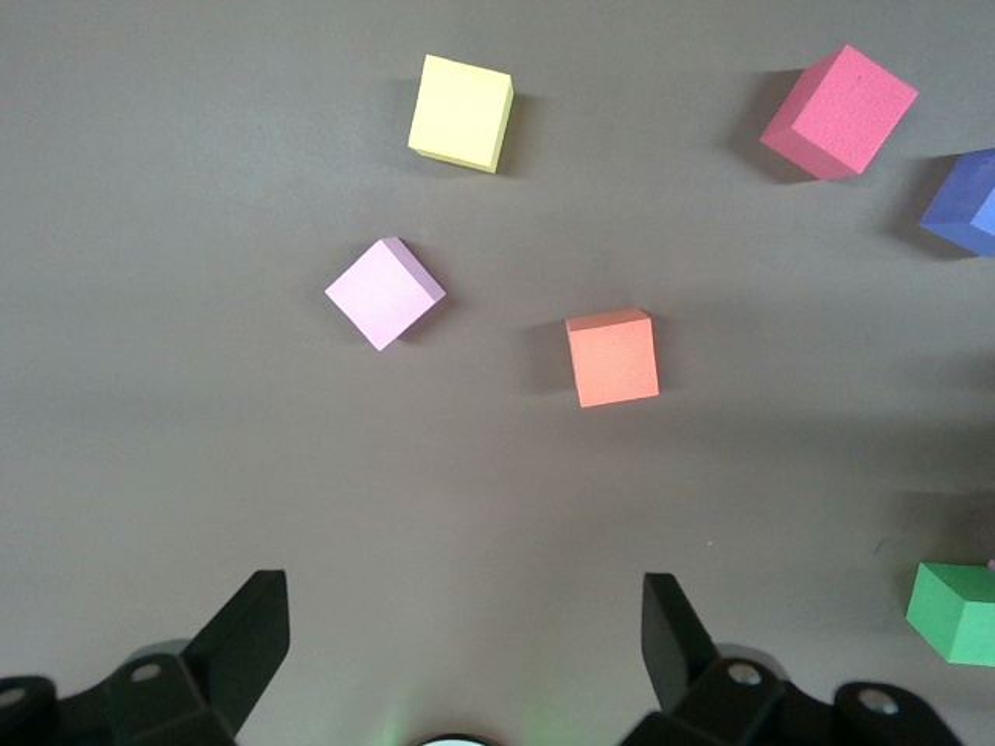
> State whether the purple block located at (384,291) appears left or right of the gripper.
Left
> How far forward must the end effector still travel before its fingertips draw level with the orange block located at (613,353) (millimeters)?
295 mm
> The purple block located at (384,291) — depth (millimeters)?
454 mm
> How far is the fingertip position from the pink cube located at (844,104) (millimeters)?
422 mm
> How much do the fingers need to go left or right to get in line with the orange block located at (613,353) (millimeters)?
93 mm to the right
